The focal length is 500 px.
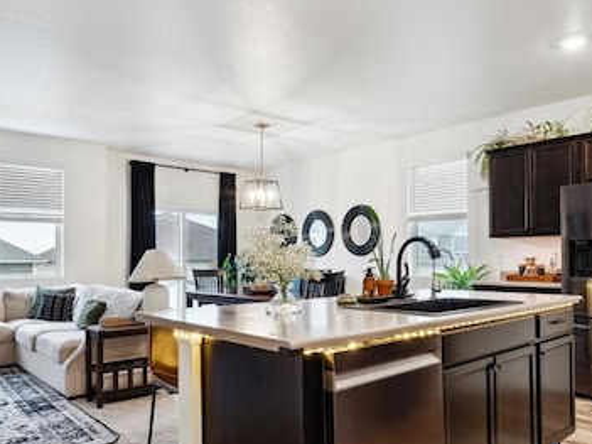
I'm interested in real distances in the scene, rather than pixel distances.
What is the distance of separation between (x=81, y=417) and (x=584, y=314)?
4010 millimetres

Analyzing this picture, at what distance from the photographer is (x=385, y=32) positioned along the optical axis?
351cm

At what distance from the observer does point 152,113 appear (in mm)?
5450

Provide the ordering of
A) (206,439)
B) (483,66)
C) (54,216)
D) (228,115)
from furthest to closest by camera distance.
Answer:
(54,216), (228,115), (483,66), (206,439)

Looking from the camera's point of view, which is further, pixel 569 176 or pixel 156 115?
pixel 156 115

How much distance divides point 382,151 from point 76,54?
4.05 metres

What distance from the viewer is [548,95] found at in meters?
4.82

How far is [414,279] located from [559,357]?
344 centimetres

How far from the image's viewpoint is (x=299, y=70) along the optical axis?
13.7 feet

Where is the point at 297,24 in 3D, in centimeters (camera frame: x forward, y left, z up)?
(340, -2, 127)

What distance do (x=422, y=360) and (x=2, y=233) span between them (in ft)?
19.6

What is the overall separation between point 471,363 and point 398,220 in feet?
14.5

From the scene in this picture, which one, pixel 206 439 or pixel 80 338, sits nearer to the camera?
pixel 206 439

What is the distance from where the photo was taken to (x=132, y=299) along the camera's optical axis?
470 cm

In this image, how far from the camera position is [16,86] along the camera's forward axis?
4.64m

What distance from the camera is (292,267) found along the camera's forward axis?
7.07 ft

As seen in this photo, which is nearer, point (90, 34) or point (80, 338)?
point (90, 34)

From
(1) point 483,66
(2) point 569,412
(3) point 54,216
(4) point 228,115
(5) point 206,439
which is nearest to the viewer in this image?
(5) point 206,439

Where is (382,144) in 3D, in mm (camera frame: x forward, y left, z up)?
(6849, -1173, 1027)

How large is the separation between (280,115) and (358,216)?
2151 mm

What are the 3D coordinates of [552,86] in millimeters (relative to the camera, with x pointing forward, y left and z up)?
(4576, -2336, 1214)

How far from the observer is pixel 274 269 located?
2146mm

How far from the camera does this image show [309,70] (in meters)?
4.19
